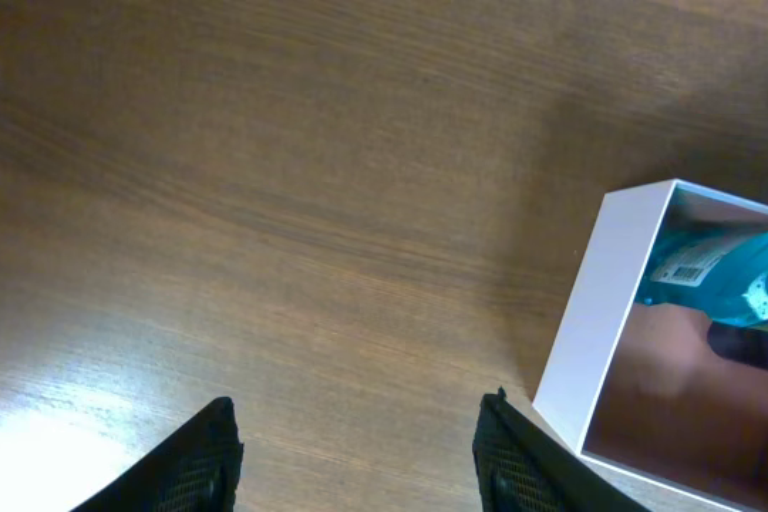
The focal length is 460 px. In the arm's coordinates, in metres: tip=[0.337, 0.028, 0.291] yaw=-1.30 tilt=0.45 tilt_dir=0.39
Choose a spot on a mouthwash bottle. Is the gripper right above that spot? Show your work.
Mouthwash bottle: pixel (734, 272)
Spot straight below the gripper: (381, 294)
Error right in the picture ≈ 0.208 m
Error up in the picture ≈ 0.026 m
Picture right, in the arm's axes = (cos(yaw), sin(yaw)) = (cos(-1.30), sin(-1.30)) = (0.267, -0.964)
Picture up, in the arm's axes = (-sin(yaw), cos(yaw)) = (0.964, 0.267)
Move = error right * picture right + error up * picture up = 0.208 * (0.267, -0.964) + 0.026 * (0.964, 0.267) = (0.081, -0.194) m
New position = tip + move = (0.337, 0.028) + (0.081, -0.194) = (0.418, -0.166) m
Length of the move = sqrt(0.081^2 + (-0.194)^2) = 0.210 m
Lined up (within 0.02 m)? 0.210 >= 0.02, so no
